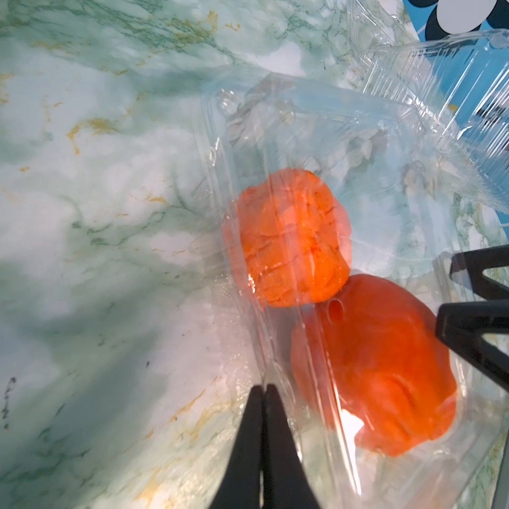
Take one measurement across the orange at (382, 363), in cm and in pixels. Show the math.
Actual size: about 5.9 cm
Endpoints: (343, 408), (430, 311)
Size in the image = sqrt((430 - 343)^2 + (408 - 311)^2) = 130 px
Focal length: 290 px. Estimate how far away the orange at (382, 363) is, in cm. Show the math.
Distance = focal length * actual size / size in the image = 290 * 5.9 / 130 = 13.2 cm
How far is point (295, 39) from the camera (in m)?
0.251
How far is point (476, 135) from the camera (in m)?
0.460
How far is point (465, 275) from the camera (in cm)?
16.2
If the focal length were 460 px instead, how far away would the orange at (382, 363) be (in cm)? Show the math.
Distance = focal length * actual size / size in the image = 460 * 5.9 / 130 = 20.9 cm
